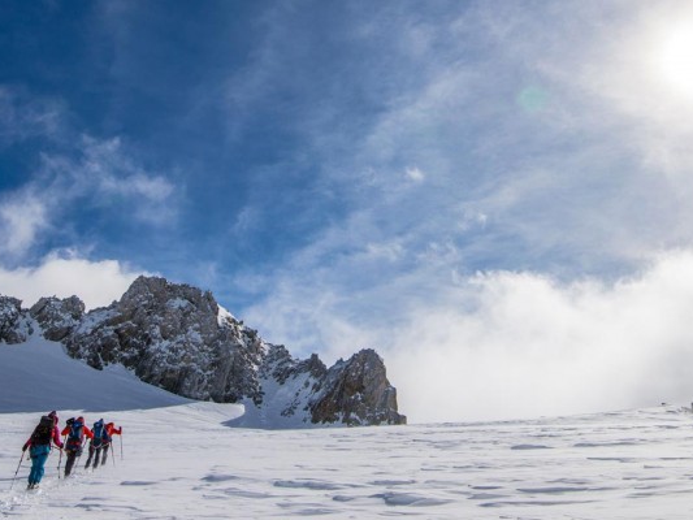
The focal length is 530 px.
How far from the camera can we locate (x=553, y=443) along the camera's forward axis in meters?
21.9

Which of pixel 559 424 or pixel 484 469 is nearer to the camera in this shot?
pixel 484 469

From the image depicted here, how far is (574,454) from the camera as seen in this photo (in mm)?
17619

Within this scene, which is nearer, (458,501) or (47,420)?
(458,501)

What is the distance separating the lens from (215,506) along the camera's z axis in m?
9.62

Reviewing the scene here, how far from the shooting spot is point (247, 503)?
32.7 ft

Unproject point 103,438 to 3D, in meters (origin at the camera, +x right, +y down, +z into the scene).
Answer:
(-9.29, 6.81, 20.02)

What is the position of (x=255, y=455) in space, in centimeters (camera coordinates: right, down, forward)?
(-376, 805, 2180)

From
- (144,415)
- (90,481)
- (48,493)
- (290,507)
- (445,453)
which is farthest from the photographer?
(144,415)

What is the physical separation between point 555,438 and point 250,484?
55.4 ft

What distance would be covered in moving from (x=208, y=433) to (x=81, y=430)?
25.1 meters

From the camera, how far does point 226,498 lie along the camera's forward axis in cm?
1061

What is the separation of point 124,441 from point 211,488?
25.5m

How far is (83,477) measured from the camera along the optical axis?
52.6 feet

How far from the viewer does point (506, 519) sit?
751cm

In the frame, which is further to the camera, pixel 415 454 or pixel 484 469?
pixel 415 454

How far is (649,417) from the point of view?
41312 millimetres

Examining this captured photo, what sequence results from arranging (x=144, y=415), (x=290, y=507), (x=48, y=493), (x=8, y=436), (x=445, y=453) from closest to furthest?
(x=290, y=507)
(x=48, y=493)
(x=445, y=453)
(x=8, y=436)
(x=144, y=415)

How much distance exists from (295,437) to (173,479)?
840 inches

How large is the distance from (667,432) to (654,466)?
15.9 m

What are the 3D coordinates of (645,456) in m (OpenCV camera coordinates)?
(8.80, 5.80, 15.97)

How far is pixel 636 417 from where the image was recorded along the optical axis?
41535mm

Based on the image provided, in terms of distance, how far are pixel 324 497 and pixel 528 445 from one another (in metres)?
13.8
